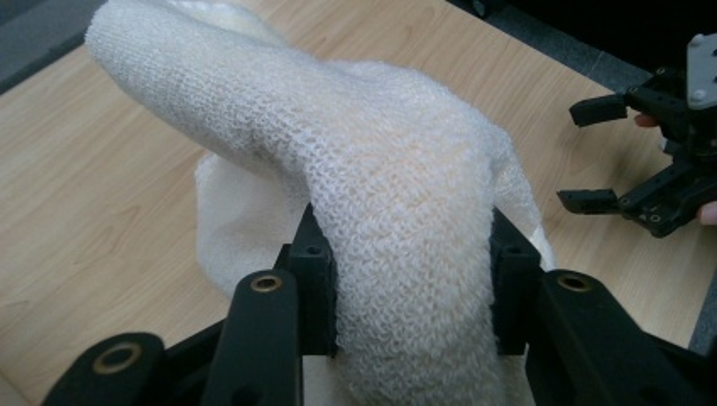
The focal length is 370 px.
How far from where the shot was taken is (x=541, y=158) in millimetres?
341

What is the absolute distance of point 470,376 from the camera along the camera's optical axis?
0.247 feet

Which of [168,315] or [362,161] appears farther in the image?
[168,315]

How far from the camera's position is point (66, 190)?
1.002ft

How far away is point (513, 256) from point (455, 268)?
1.2cm

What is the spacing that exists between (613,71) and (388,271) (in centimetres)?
140.4

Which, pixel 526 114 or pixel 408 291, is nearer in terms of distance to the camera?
pixel 408 291

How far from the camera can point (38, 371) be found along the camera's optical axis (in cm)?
25.1

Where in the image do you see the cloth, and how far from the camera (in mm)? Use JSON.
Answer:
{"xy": [389, 193], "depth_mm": 81}

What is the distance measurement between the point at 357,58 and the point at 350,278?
0.34 m

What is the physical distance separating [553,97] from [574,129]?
41 mm

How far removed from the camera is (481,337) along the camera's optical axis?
0.251ft

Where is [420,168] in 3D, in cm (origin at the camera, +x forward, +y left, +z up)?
(8.3, -1.4, 0.8)

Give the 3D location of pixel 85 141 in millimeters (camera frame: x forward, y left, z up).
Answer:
(325, 244, 56)

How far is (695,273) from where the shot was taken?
30.3 centimetres

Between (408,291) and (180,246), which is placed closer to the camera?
(408,291)

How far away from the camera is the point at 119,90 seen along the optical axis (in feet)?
1.15

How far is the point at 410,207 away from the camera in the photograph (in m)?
0.08
